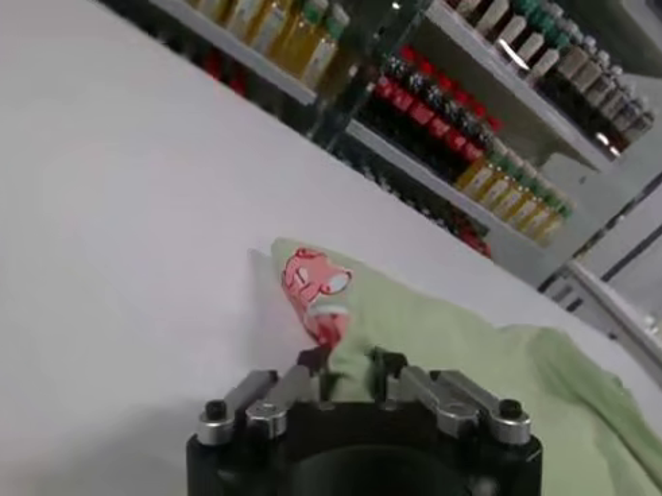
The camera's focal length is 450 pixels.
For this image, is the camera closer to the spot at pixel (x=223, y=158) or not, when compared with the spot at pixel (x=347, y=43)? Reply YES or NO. YES.
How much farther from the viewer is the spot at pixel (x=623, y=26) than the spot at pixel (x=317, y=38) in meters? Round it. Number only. 0.24
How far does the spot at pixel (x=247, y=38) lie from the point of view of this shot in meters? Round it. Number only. 1.12
